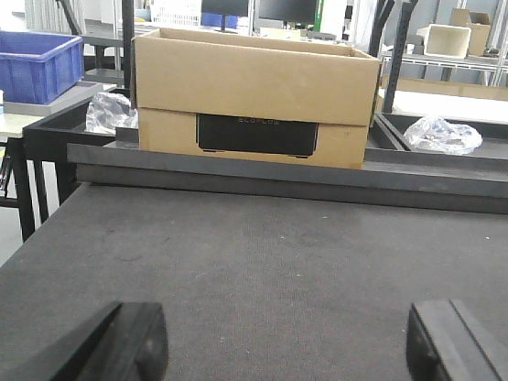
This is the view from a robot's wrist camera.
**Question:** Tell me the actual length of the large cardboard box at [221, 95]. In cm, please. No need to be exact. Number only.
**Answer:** 45

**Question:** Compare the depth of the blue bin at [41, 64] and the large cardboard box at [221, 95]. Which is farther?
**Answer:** blue bin

